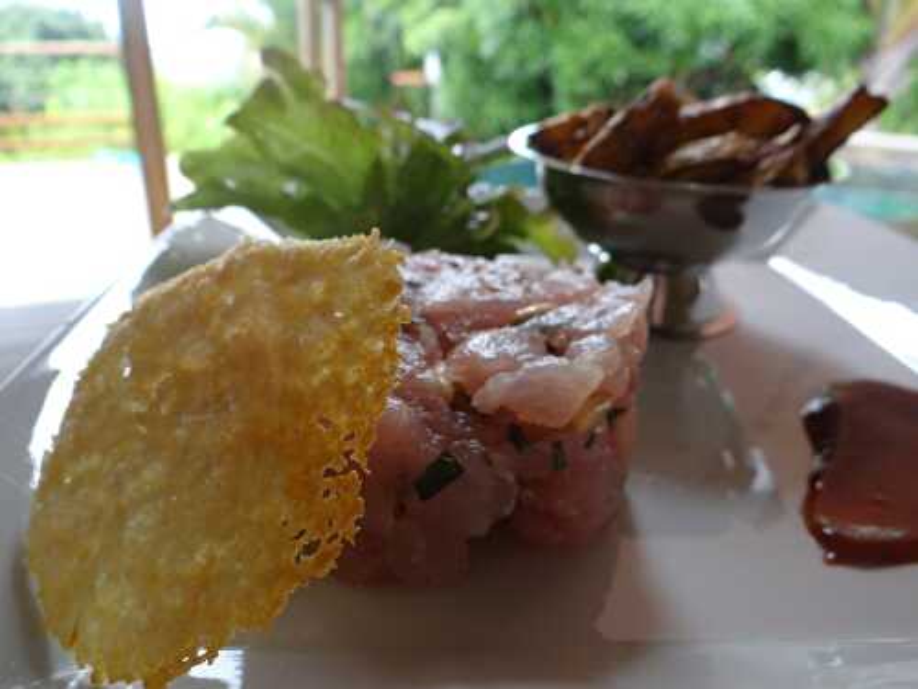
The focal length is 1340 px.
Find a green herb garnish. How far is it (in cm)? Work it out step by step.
Pixel: (357, 173)
Edge pixels: (184, 155), (573, 247)
Apparent span = √((573 - 184)² + (247 - 155)²) = 400 px
Real span ≈ 11.5 cm
Distance = focal length · real span / apparent span = 1340 · 11.5 / 400 = 38.5 cm
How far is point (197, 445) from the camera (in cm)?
24.2
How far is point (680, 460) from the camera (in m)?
0.32
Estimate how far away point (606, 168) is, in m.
0.37
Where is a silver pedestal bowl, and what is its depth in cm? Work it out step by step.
Pixel: (669, 232)
Edge pixels: (507, 144), (764, 254)
Apparent span = √((764 - 507)² + (254 - 144)²) = 280 px
Real span ≈ 7.7 cm
Distance = focal length · real span / apparent span = 1340 · 7.7 / 280 = 36.9 cm
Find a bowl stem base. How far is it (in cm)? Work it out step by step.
Pixel: (689, 307)
Edge pixels: (654, 294), (735, 324)
Apparent span = √((735 - 654)² + (324 - 294)²) = 86 px
Real span ≈ 2.5 cm
Distance = focal length · real span / apparent span = 1340 · 2.5 / 86 = 39.0 cm
